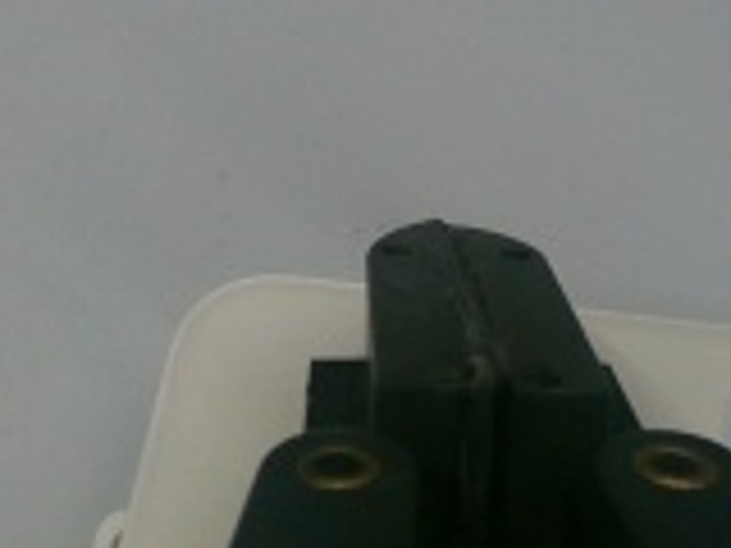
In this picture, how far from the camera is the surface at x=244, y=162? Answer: It's 164 mm away.
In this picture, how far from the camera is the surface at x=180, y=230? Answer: It's 156 mm away.
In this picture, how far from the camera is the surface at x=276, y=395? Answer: It's 107 mm away.
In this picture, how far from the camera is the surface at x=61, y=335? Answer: It's 146 mm away.
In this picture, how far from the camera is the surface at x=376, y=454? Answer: It's 72 mm away.
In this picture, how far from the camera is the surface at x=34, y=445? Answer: It's 137 mm away.
